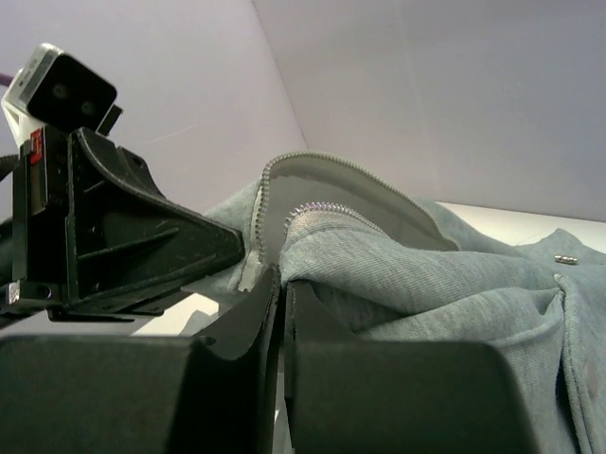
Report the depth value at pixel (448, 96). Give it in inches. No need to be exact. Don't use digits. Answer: Twenty-four inches.
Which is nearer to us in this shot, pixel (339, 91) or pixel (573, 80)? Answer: Pixel (573, 80).
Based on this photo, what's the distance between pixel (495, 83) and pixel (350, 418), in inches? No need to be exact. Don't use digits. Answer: Twenty-five inches.
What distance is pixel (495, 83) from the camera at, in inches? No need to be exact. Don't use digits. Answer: Twenty-two inches.
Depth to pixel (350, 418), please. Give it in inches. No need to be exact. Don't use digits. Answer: One inch.
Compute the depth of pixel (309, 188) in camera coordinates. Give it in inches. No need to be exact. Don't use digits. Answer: Seven inches.
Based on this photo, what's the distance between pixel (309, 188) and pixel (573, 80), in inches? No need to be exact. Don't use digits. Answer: Twenty inches.
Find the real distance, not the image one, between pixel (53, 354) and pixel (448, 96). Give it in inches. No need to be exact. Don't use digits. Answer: Twenty-seven inches.
